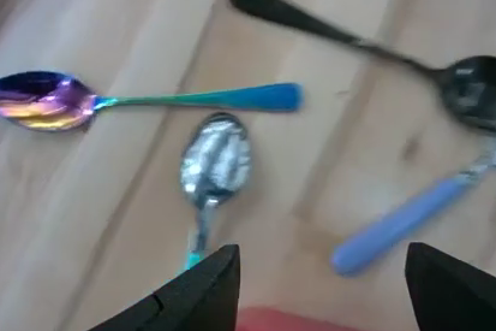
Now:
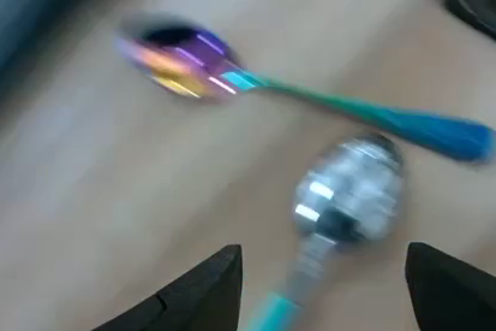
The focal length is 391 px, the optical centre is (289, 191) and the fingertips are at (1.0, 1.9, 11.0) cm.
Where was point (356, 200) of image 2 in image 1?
[222, 167]
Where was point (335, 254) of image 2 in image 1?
[219, 207]
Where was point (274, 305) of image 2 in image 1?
[190, 261]
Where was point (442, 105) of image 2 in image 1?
[257, 78]
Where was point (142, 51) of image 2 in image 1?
[12, 107]
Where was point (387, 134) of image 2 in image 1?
[226, 110]
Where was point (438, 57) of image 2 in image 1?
[245, 45]
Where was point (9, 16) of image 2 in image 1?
out of view
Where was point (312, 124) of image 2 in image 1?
[170, 121]
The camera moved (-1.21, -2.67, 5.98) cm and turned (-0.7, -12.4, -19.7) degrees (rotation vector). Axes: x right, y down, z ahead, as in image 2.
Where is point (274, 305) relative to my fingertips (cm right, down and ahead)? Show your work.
Same point in image 1: (190, 261)
Lens distortion: small
Without the rotation = (190, 261) rotated by (0.7, 12.4, 19.7) degrees = (259, 232)
Parallax in y = 232 - 305 = -73 px
Pixels from centre = 232 - 191 = 41 px
Depth = (focal length × move down - pixels from centre × move ahead) / parallax = (391 × (-2.67) - 41 × 5.98) / (-73) = (-1043.97 - 245.18) / (-73) = -1289.15 / (-73) = 17.7 cm
Right of the camera = (x - centre x) × depth / focal length = (274 - 289) × 17.7 / 391 = -0.7 cm
Down from the camera = (y - centre y) × depth / focal length = (305 - 191) × 17.7 / 391 = 5.2 cm
Offset = (right, down, depth) - fingertips = (-0.7, 5.2, 17.7) - (1.0, 1.9, 11.0) = (-1.7, 3.3, 6.7) cm
Would closing now pinch that exact spot? no
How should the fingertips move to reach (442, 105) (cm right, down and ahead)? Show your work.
Same point in image 1: (257, 78)
Lens distortion: small
Without the rotation = (257, 78) rotated by (0.7, 12.4, 19.7) degrees = (382, 81)
Parallax in x = 382 - 442 = -60 px
Pixels from centre = 382 - 289 = 93 px
Depth = (focal length × move right - pixels from centre × move ahead) / parallax = (391 × (-1.21) - 93 × 5.98) / (-60) = (-473.11 - 556.14) / (-60) = -1029.25 / (-60) = 17.2 cm
Right of the camera = (x - centre x) × depth / focal length = (442 - 289) × 17.2 / 391 = 6.7 cm
Down from the camera = (y - centre y) × depth / focal length = (105 - 191) × 17.2 / 391 = -3.8 cm
Offset = (right, down, depth) - fingertips = (6.7, -3.8, 17.2) - (1.0, 1.9, 11.0) = (5.7, -5.7, 6.2) cm
Would closing now pinch that exact spot? no
